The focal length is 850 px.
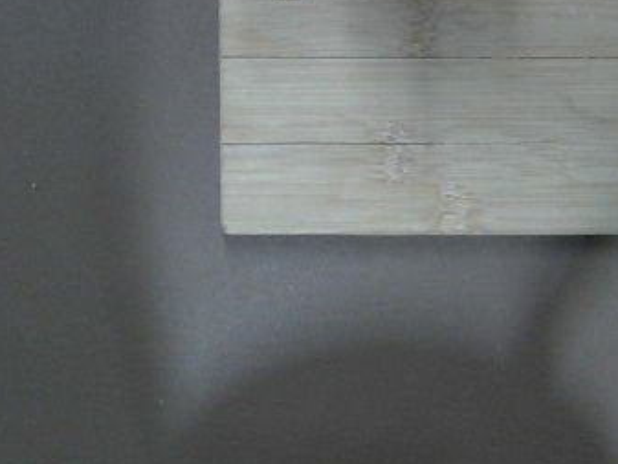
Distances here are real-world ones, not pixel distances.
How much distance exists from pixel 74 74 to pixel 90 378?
116 mm

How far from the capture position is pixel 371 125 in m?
0.299

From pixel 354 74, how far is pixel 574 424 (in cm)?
16.2

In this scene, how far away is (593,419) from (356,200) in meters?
0.129

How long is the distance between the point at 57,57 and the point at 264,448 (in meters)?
0.168

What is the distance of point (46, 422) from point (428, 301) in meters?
0.153

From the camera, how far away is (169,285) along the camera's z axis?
321 mm

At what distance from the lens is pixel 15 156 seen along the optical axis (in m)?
0.307

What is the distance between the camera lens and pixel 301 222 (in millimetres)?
306

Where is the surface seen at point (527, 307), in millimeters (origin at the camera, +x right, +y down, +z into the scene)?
(82, 28, 330)

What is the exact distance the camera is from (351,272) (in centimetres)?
32.4

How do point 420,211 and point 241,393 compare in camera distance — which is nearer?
point 420,211

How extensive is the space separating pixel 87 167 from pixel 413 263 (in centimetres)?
12.7

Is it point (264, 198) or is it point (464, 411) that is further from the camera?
point (464, 411)

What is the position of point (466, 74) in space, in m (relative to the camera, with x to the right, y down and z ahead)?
(0.055, -0.055, 0.297)

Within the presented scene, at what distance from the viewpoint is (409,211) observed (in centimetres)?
30.7

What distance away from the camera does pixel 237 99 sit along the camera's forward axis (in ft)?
0.967

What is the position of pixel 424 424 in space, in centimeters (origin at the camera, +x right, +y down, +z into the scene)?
(4.4, 7.4, 33.9)

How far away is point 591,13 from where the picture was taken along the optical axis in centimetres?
29.6

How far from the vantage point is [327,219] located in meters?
0.306
